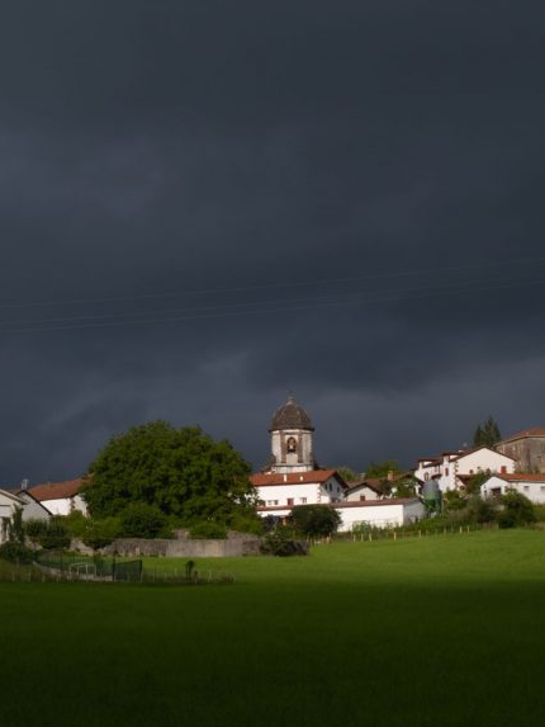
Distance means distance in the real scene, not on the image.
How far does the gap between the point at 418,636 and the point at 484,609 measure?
13.6 meters

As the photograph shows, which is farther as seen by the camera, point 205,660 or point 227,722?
point 205,660

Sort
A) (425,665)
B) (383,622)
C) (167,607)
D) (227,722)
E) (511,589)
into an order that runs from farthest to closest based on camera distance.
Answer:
(511,589)
(167,607)
(383,622)
(425,665)
(227,722)

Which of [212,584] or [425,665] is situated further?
[212,584]

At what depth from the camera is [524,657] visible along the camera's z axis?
1079 inches

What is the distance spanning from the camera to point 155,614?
4375cm

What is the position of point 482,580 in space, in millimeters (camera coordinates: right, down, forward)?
(14000, 14484, 73679)

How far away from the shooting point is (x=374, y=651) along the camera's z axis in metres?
28.5

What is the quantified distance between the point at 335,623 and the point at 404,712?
62.7 feet

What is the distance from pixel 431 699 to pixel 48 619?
23.3 m

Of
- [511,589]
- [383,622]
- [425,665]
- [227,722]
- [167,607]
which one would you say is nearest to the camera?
[227,722]

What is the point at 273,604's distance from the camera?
1943 inches

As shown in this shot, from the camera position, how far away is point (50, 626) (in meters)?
37.6

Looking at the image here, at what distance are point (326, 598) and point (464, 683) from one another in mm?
31179

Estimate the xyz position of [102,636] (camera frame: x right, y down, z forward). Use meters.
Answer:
(-5.18, 8.29, 33.45)

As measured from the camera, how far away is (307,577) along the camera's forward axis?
77636 mm

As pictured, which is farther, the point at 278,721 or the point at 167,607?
the point at 167,607

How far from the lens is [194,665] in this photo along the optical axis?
25.7 meters

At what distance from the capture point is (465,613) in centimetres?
4331

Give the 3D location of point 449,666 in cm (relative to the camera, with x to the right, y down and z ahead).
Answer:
(407, 698, 2546)

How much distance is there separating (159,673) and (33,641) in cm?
863

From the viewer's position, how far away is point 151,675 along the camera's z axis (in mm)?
24053

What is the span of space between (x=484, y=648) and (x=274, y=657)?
19.7 ft
